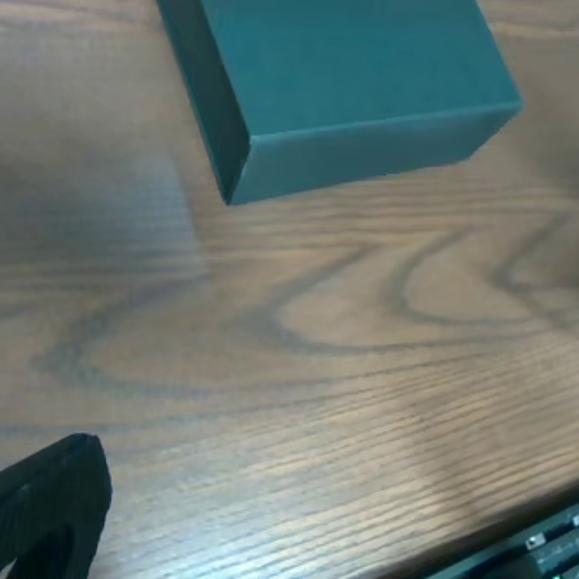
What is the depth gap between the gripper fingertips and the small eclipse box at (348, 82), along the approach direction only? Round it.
~28 centimeters
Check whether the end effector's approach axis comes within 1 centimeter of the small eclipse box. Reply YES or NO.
NO
